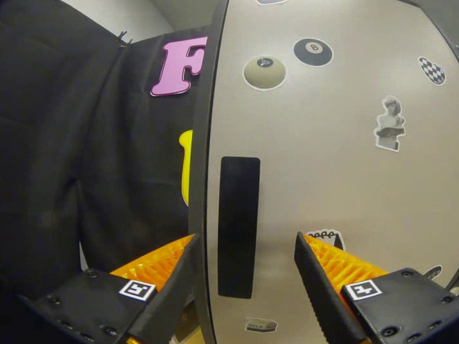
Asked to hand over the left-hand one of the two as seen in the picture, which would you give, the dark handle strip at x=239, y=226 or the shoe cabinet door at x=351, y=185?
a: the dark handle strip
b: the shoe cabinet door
a
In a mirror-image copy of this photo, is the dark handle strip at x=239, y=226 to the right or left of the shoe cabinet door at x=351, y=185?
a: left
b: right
b
